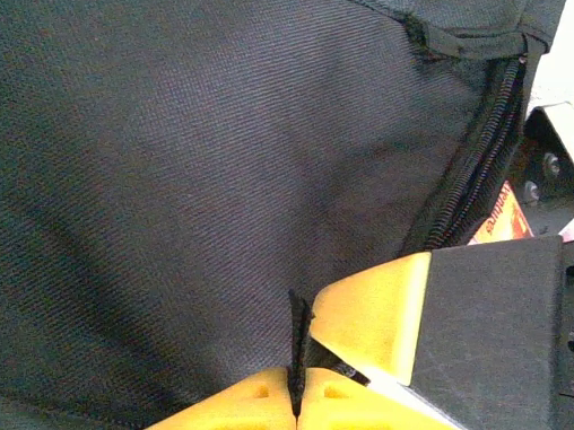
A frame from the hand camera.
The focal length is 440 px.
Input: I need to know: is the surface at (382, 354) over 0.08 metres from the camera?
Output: Yes
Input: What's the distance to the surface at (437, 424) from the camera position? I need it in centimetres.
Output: Somewhere near 6.7 centimetres.
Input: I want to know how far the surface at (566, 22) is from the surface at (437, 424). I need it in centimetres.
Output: They're about 37.3 centimetres apart.
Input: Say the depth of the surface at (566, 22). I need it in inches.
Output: Depth: 13.2 inches.
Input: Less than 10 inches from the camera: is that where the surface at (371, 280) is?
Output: Yes
